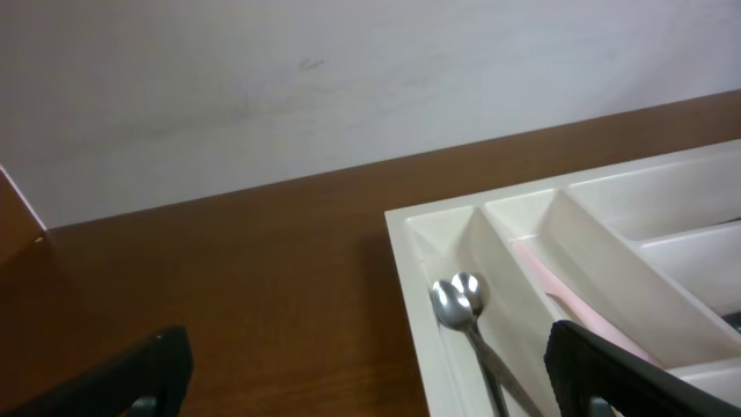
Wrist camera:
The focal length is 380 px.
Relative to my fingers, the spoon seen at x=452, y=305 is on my right.
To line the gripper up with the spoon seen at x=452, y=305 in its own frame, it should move 6.6 cm to the right and 13.3 cm down.
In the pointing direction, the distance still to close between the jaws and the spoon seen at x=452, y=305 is 17.0 cm.
